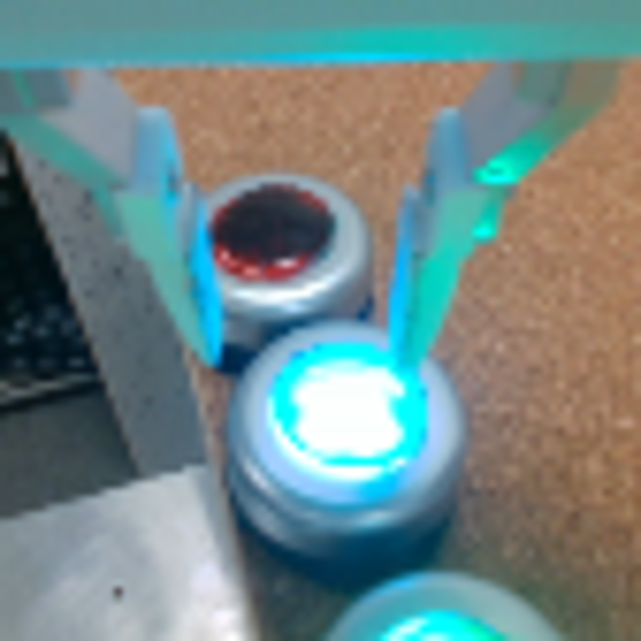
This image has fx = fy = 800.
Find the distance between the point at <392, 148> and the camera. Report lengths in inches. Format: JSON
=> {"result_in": 14.2}
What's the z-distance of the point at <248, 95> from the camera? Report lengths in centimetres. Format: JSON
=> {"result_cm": 38.9}
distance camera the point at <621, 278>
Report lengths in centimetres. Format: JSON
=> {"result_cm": 30.7}
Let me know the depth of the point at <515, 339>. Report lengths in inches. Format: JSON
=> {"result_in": 11.4}
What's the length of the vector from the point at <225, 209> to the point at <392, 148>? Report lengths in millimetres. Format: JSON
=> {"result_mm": 115}
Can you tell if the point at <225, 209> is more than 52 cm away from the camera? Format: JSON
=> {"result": false}
